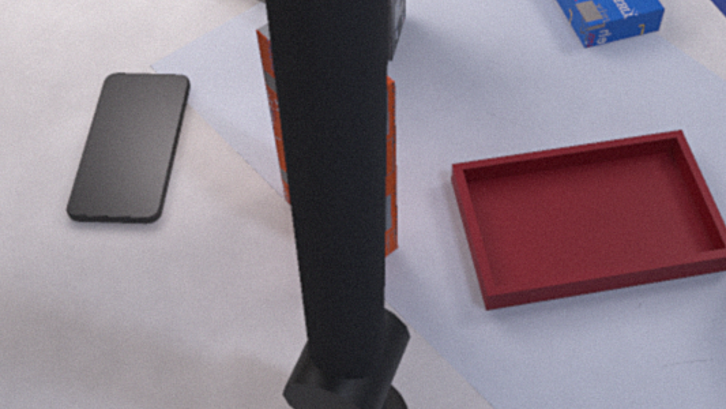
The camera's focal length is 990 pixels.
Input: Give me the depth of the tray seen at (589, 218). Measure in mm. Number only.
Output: 754
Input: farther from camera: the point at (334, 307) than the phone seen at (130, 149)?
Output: No.
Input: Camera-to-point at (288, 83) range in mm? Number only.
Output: 352
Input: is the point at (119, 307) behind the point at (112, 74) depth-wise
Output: No.
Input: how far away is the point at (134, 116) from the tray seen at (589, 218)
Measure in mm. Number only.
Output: 379
